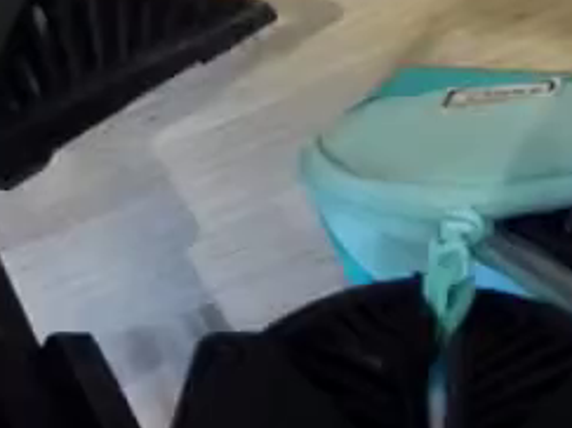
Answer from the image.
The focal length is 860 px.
[INFO] estimated 3D distance, the spot at pixel (267, 384) to the spot at pixel (406, 78) (meters): 0.153
[INFO] lens-to-spot at pixel (406, 78) distance (meters): 0.283
[INFO] camera range to the spot at pixel (241, 76) (meters): 0.316
[INFO] the spot at pixel (243, 17) depth value (meters): 0.244
[INFO] farther-by the spot at pixel (297, 257) vs the spot at pixel (114, 8) (meters): 0.075
[INFO] the spot at pixel (267, 384) z-depth (meters): 0.157
